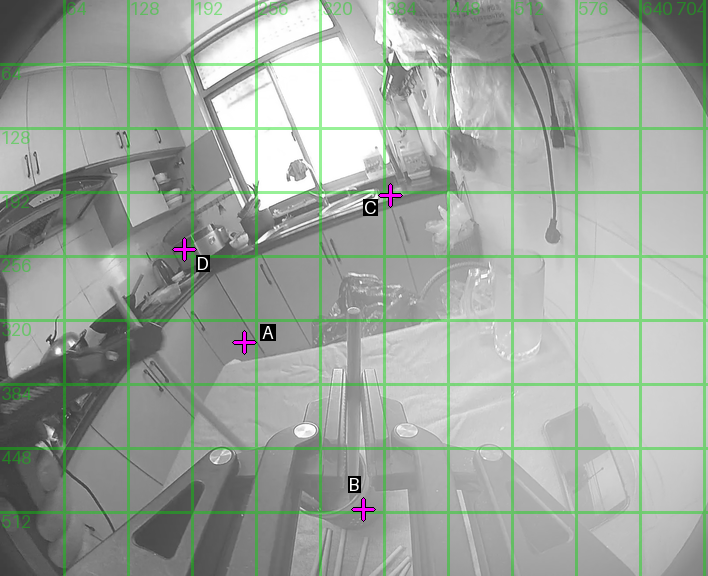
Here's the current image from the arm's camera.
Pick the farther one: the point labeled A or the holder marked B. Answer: point labeled A
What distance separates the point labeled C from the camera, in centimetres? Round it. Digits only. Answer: 130
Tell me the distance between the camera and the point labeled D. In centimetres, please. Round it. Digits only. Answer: 140
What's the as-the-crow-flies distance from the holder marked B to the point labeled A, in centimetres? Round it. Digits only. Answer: 160
